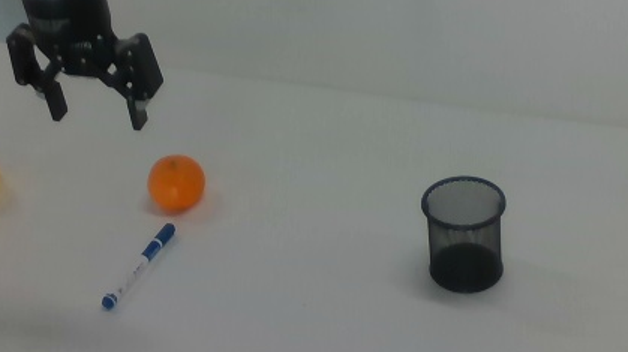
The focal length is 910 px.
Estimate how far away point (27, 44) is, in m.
0.898
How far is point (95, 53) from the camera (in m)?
0.869
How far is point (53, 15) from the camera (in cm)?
82.2
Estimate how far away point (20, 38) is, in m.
0.890
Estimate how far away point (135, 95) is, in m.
0.889
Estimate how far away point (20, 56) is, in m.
0.900
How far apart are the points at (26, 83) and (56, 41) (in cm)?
10.4
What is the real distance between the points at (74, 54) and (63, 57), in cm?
1.0
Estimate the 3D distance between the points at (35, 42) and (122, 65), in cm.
8.8
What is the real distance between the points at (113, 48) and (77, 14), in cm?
5.5
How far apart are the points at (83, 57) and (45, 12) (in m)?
0.063
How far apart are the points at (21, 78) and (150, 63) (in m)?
0.143
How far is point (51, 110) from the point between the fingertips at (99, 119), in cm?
5.0
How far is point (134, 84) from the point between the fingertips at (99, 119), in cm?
7.1
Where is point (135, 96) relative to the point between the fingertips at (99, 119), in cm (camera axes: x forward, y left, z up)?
-5.2, -4.6, 2.1
